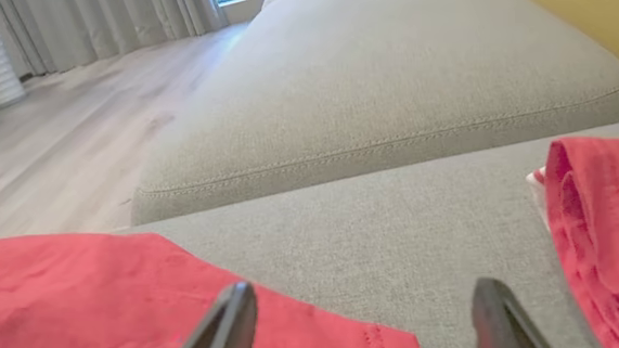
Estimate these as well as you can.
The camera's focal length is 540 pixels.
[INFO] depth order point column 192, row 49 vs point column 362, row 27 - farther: point column 192, row 49
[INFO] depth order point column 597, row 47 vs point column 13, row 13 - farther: point column 13, row 13
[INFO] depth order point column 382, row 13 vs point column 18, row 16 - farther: point column 18, row 16
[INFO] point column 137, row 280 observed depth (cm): 21.1
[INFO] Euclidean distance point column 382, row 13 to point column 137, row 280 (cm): 74.0
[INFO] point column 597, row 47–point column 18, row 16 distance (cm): 387.4
